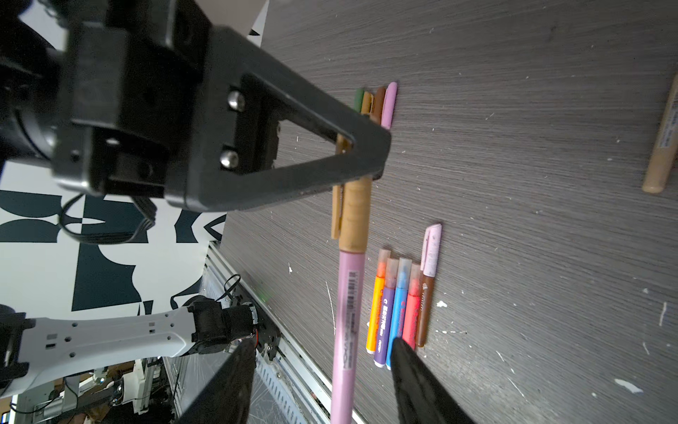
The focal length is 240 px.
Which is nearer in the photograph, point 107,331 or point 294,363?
point 107,331

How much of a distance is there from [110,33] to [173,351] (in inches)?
18.03

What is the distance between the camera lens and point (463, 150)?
0.895 feet

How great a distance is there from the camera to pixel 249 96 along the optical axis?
0.10 metres

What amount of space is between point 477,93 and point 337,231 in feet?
0.88

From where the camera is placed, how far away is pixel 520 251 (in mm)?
231

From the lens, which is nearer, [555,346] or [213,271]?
[555,346]

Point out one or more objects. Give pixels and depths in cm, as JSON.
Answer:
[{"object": "tan pen cap", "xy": [355, 216], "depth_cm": 10.2}, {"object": "pink pen", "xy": [346, 322], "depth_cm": 10.4}, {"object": "lilac cap", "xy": [431, 253], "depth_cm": 27.6}]

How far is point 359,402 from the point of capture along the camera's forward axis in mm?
339

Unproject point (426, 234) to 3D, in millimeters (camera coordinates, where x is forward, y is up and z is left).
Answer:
(281, -23, -120)

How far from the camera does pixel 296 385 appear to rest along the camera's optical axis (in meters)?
0.43

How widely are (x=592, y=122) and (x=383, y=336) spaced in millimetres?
290

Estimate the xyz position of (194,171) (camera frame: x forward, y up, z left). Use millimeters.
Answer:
(89, 15, 49)

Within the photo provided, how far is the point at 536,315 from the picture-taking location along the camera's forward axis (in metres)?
0.22

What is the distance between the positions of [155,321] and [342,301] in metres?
0.41

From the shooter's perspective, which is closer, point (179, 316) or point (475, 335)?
point (475, 335)

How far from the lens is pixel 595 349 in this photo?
19.4cm

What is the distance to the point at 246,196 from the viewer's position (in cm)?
9.2
